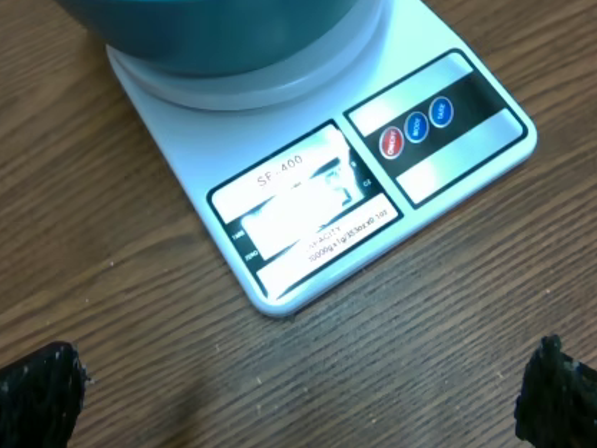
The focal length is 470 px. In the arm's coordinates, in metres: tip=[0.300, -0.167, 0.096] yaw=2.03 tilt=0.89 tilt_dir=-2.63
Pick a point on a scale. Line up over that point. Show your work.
Scale: at (331, 146)
Where the gripper would land: (323, 395)
Error right in the image ≈ 0.005 m
Error up in the image ≈ 0.105 m
Image right, in the arm's axes = (cos(yaw), sin(yaw)) = (cos(2.03), sin(2.03)) = (-0.443, 0.896)
Image up, in the arm's axes = (-sin(yaw), cos(yaw)) = (-0.896, -0.443)
Move = error right × image right + error up × image up = 0.005 × (-0.443, 0.896) + 0.105 × (-0.896, -0.443) = (-0.096, -0.042) m
Goal = tip + move = (0.300, -0.167) + (-0.096, -0.042) = (0.204, -0.209) m
Distance to move = √((-0.096)² + (-0.042)²) = 0.105 m
Already lined up (within 0.02 m)? 0.105 ≥ 0.02, so no
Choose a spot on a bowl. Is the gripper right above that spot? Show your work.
Bowl: at (224, 30)
Where the gripper would land: (323, 395)
Error right in the image ≈ -0.030 m
Error up in the image ≈ 0.113 m
Image right, in the arm's axes = (cos(yaw), sin(yaw)) = (cos(2.03), sin(2.03)) = (-0.443, 0.896)
Image up, in the arm's axes = (-sin(yaw), cos(yaw)) = (-0.896, -0.443)
Move = error right × image right + error up × image up = -0.030 × (-0.443, 0.896) + 0.113 × (-0.896, -0.443) = (-0.088, -0.077) m
Goal = tip + move = (0.300, -0.167) + (-0.088, -0.077) = (0.212, -0.244) m
Distance to move = √((-0.088)² + (-0.077)²) = 0.117 m
Lined up (within 0.02 m)? 0.117 ≥ 0.02, so no
